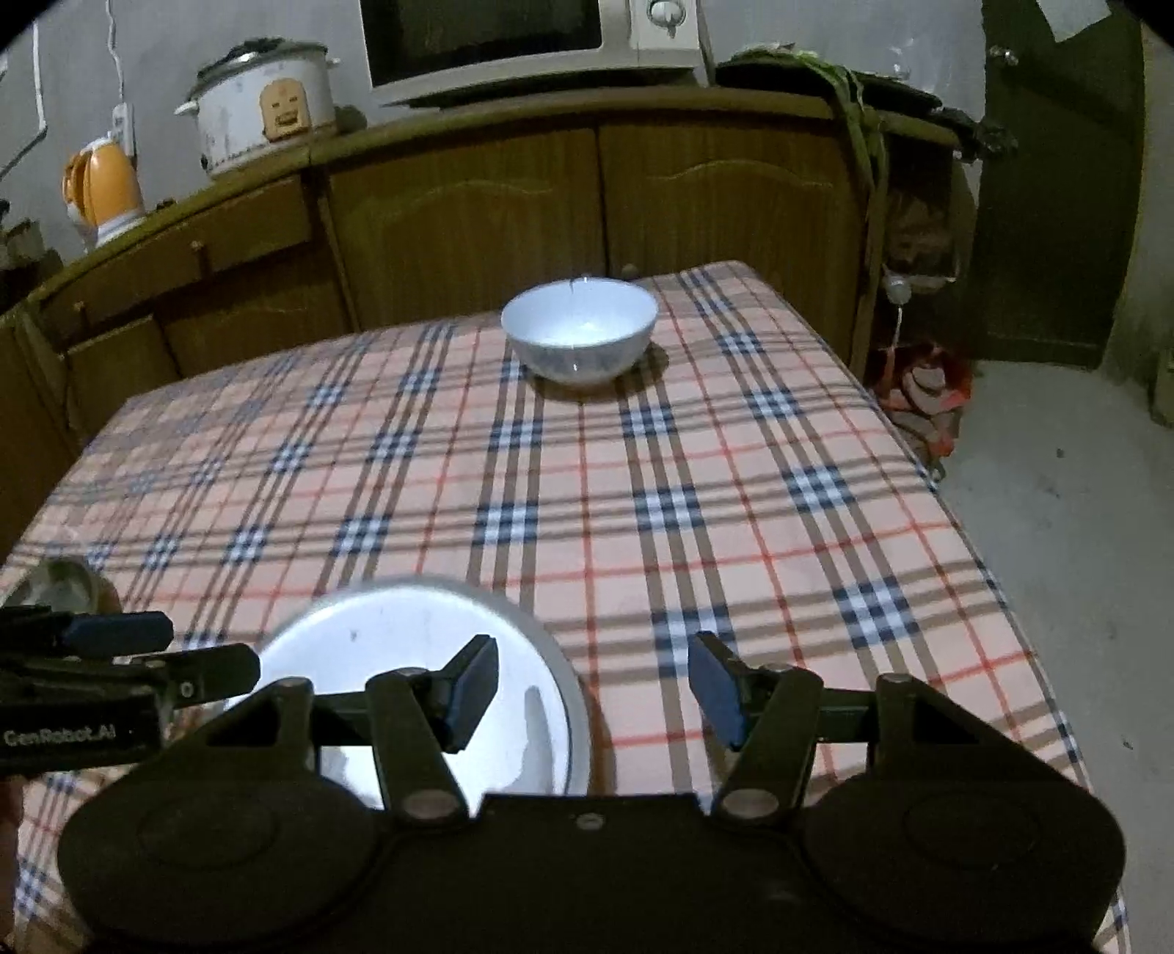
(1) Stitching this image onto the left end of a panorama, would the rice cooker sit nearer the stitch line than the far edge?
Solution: No
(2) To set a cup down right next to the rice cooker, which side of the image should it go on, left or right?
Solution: Left
